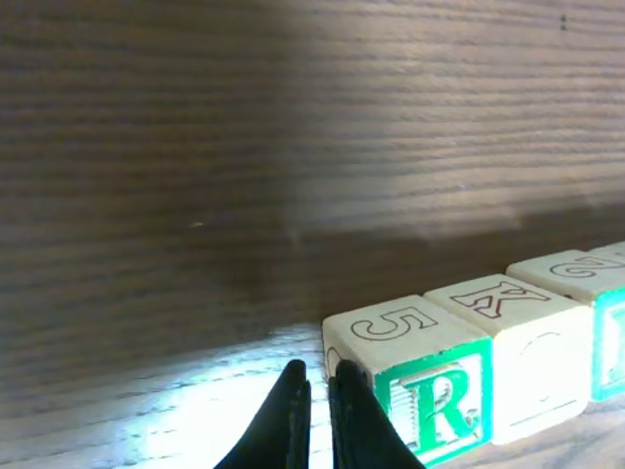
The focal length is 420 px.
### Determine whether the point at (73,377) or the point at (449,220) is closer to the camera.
The point at (73,377).

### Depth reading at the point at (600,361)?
About 10.3 cm.

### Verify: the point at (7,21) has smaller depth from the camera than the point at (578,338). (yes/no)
Yes.

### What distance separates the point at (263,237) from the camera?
About 10.1 cm.

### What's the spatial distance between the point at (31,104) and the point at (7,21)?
About 1.5 cm.

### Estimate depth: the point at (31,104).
About 8.1 cm.

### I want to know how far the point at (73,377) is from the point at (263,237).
About 5.2 cm.

